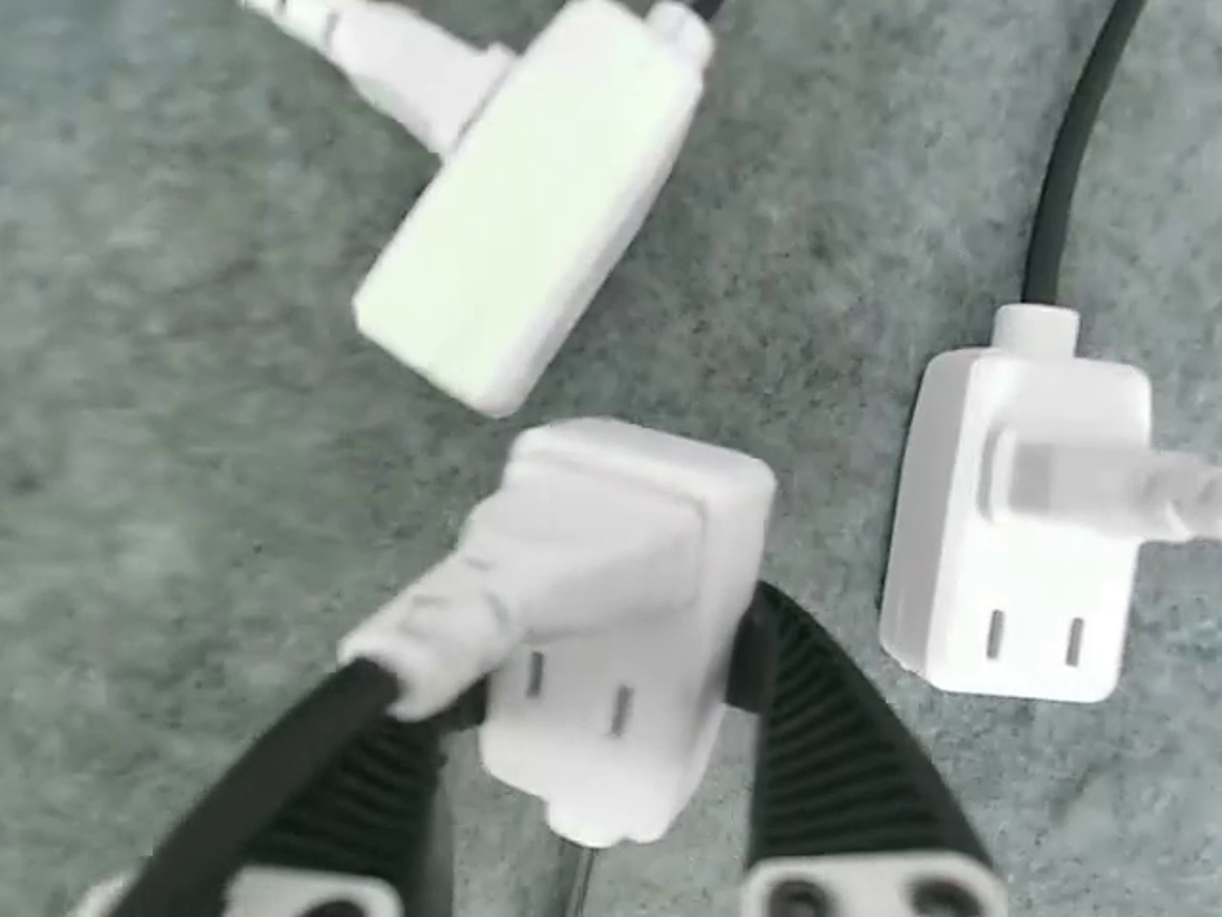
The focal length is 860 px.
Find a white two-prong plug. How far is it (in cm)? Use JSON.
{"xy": [1037, 488], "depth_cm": 12.1}
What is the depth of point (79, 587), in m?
0.133
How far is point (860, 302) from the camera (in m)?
0.140
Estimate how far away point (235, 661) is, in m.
0.138
